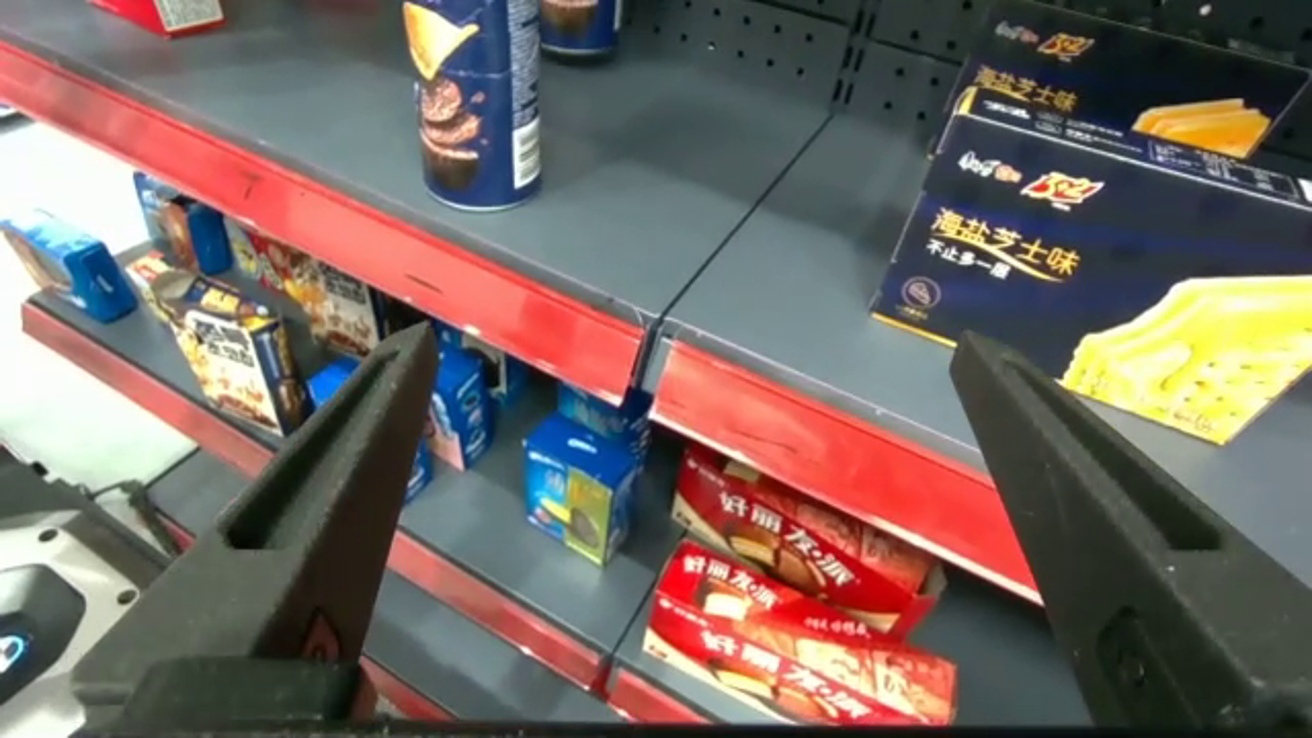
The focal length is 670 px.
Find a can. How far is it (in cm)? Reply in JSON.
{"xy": [472, 37], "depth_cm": 28.9}
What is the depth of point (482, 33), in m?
0.290
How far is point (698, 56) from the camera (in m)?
0.509
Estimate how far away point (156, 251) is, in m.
0.896
